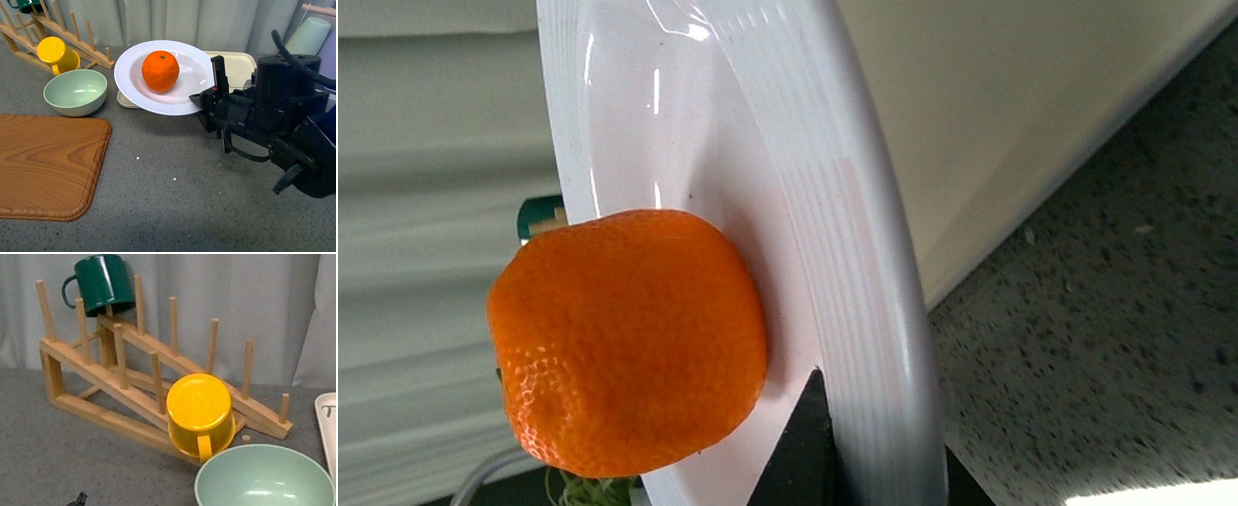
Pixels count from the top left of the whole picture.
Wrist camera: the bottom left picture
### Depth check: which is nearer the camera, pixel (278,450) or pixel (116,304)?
Pixel (278,450).

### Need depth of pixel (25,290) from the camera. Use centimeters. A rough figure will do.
75 centimeters.

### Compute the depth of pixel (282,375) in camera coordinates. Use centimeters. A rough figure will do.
74 centimeters.

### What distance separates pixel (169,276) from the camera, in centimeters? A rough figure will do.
71 centimeters.

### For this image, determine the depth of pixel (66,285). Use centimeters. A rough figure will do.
72 centimeters.

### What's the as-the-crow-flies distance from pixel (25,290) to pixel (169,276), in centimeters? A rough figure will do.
21 centimeters.

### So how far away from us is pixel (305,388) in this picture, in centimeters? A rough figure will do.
74 centimeters.

